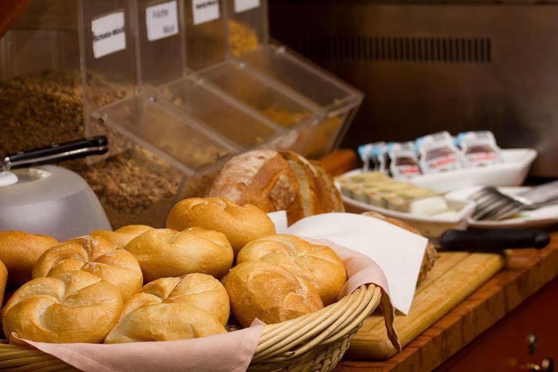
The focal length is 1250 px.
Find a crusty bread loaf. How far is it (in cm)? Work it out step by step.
Pixel: (277, 184)
Edge pixels: (219, 173), (340, 196)
Span in pixels = √((340 − 219)² + (196 − 173)²) = 123 px
True span ≈ 14.0 cm
Distance = focal length × true span ÷ span in pixels = 1250 × 14.0 ÷ 123 = 142.3 cm
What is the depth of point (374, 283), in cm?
111.5
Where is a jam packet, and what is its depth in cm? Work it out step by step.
Pixel: (479, 148)
Edge pixels: (457, 136), (503, 161)
Span in pixels = √((503 − 457)² + (161 − 136)²) = 52 px
True span ≈ 7.4 cm
Distance = focal length × true span ÷ span in pixels = 1250 × 7.4 ÷ 52 = 177.9 cm
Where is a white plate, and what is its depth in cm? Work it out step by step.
Pixel: (414, 220)
Edge pixels: (343, 201), (467, 223)
Span in pixels = √((467 − 343)² + (223 − 201)²) = 126 px
True span ≈ 15.3 cm
Distance = focal length × true span ÷ span in pixels = 1250 × 15.3 ÷ 126 = 151.8 cm
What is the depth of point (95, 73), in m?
1.418
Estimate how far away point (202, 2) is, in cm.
164.6
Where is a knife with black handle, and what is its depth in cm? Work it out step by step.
Pixel: (492, 240)
Edge pixels: (436, 242), (550, 239)
Span in pixels = √((550 − 436)² + (242 − 239)²) = 114 px
True span ≈ 13.4 cm
Distance = focal length × true span ÷ span in pixels = 1250 × 13.4 ÷ 114 = 146.9 cm
